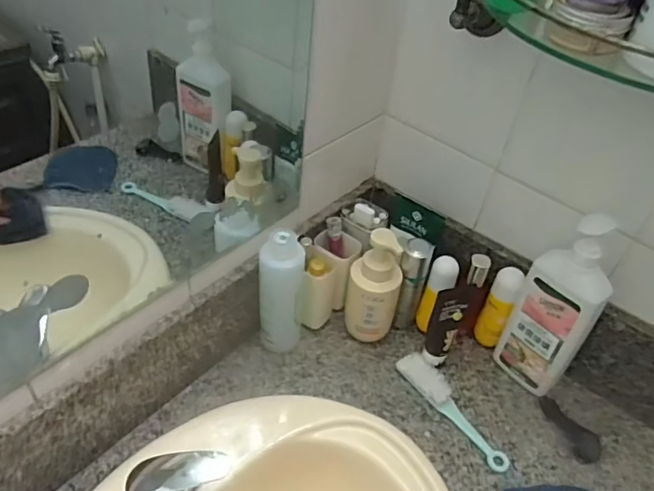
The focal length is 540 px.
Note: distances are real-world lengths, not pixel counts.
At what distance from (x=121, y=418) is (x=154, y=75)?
746 millimetres

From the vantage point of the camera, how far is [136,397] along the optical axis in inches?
26.61

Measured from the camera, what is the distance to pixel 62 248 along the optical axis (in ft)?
2.992

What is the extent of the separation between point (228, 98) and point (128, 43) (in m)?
0.385

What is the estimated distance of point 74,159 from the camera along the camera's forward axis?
3.529 feet

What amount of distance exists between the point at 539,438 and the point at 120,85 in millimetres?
1139

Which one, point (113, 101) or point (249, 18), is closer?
point (249, 18)

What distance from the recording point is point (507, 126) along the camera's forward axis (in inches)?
28.09

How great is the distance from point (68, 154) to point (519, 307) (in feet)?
2.944

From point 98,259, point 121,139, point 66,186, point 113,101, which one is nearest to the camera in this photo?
point 98,259

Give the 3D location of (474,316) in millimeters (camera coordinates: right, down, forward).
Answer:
(232, 111, 833)

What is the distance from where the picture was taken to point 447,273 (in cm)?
78.5

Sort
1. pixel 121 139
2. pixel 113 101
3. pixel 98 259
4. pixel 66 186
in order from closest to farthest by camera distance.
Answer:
pixel 98 259
pixel 66 186
pixel 121 139
pixel 113 101

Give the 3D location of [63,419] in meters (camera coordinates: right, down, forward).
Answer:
(-0.285, 0.188, 0.589)

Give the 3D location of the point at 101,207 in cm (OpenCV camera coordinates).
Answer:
(-41.2, -7.0, 99.4)

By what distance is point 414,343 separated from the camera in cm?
85.0

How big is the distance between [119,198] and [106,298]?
0.836ft

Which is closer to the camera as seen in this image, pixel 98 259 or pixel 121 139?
pixel 98 259

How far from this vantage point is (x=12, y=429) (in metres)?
0.547

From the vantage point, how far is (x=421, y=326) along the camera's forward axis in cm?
83.8

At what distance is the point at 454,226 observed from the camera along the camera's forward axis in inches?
33.05

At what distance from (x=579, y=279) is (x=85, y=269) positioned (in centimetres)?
73.3

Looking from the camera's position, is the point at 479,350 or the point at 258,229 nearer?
the point at 258,229
